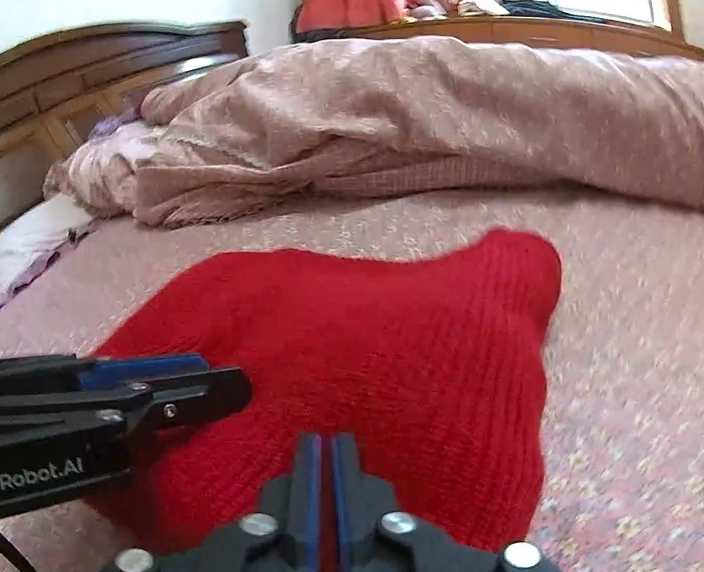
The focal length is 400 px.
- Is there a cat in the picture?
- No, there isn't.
- the depth at point x=547, y=347? No need to be exact.
- It's 22 cm away.
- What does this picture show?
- A red ribbed knitted item lies on a bed with a pink floral cover, with black robotic grippers in front of it and a rumpled pinkish blanket behind.
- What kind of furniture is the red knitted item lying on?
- A bed
- Depth ordering question: the dark wooden headboard at x=102, y=63 in front of the point at x=24, y=237 relative to the camera? True or false?
- false
